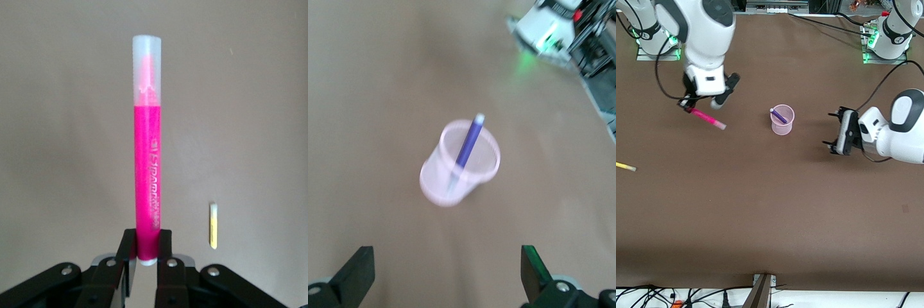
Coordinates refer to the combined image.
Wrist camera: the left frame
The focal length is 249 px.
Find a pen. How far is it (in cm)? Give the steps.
Pixel: (149, 148)
Endpoints: (146, 35), (148, 265)
Apparent span = √((148 − 146)² + (265 − 35)²) = 230 px
Real span ≈ 12.5 cm
Depth = focal length × real span ÷ apparent span = 249 × 12.5 ÷ 230 = 13.5 cm
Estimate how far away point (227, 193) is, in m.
0.566
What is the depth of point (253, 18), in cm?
41.1
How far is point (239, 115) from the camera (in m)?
0.484
